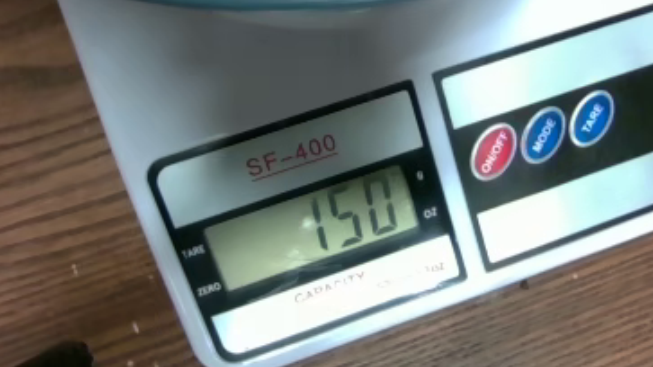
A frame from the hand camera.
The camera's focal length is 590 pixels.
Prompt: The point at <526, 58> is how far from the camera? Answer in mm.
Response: Approximately 145 mm

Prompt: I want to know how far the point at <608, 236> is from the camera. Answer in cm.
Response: Approximately 15.7 cm

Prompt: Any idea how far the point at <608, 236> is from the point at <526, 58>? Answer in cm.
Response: Approximately 5.6 cm

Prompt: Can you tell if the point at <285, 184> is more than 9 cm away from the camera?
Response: Yes

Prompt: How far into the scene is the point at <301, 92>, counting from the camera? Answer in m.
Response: Approximately 0.142 m

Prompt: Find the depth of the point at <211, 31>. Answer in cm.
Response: Approximately 14.0 cm

